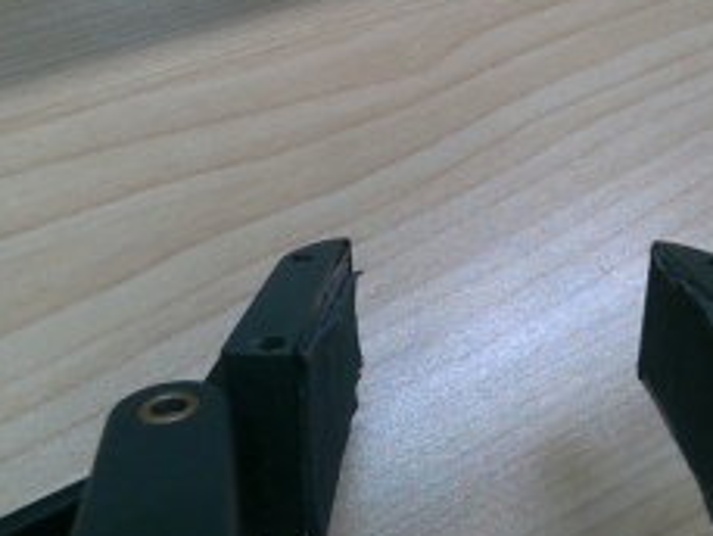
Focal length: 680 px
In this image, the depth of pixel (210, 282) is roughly 132 mm.
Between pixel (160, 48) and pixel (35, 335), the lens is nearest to pixel (35, 335).
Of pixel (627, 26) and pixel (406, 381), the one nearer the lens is pixel (406, 381).
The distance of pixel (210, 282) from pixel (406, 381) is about 42 mm.
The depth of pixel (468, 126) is 154 mm.
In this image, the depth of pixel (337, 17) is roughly 172 mm.
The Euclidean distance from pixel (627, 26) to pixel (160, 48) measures 117 mm.
